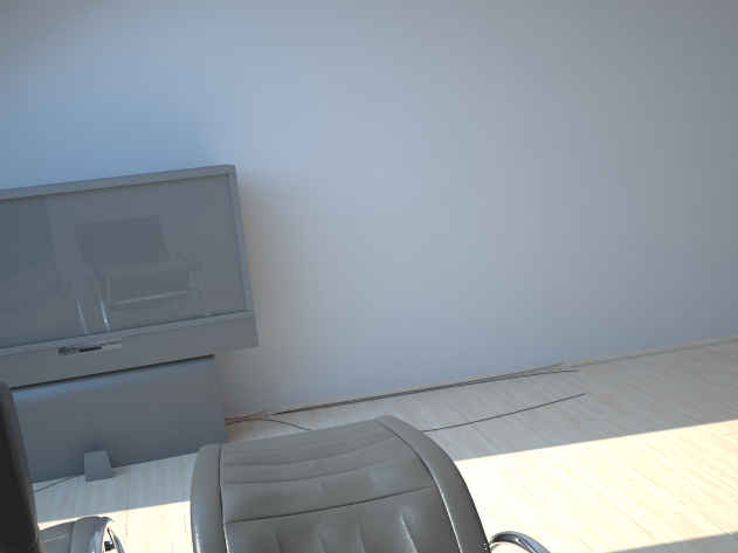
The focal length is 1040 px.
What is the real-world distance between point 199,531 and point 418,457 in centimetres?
62

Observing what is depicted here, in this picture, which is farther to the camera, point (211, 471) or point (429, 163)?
point (429, 163)

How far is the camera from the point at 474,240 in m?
6.07

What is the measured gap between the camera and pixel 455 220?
6.03 meters

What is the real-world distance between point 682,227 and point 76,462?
12.4 ft

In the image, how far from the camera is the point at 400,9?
5815mm

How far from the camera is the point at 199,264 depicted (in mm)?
5360

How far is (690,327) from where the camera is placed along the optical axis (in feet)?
21.1

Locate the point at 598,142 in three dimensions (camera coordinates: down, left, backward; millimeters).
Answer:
(-793, -1355, -6143)

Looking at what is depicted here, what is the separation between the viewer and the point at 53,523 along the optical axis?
460cm

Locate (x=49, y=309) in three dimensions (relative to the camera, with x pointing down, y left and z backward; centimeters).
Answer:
(16, 157, -517)

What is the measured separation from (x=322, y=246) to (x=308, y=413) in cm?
96

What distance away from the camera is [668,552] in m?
3.62

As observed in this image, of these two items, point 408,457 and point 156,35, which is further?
point 156,35

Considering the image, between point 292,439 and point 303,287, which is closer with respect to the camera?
point 292,439

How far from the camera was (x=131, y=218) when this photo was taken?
17.2ft

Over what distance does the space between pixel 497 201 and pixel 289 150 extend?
1.25 metres

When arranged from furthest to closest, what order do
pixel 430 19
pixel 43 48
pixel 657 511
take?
1. pixel 430 19
2. pixel 43 48
3. pixel 657 511

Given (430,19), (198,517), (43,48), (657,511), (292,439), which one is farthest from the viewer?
(430,19)

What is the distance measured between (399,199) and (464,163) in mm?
436

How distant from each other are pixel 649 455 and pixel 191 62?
3115 mm

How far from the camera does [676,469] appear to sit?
4.41m

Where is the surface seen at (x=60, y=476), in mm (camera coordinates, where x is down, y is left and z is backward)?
(1007, 1552, -5221)
